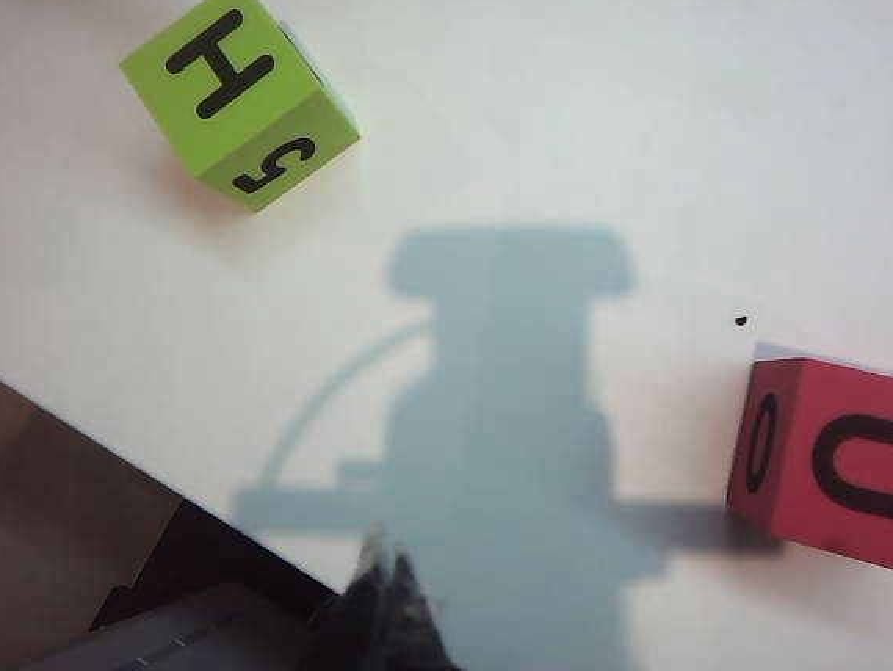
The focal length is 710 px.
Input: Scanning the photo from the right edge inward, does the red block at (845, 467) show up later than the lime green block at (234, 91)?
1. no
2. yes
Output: 1. no
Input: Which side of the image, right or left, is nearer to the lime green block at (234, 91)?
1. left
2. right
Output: 1. left
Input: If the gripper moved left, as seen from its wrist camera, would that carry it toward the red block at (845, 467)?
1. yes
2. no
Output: 2. no
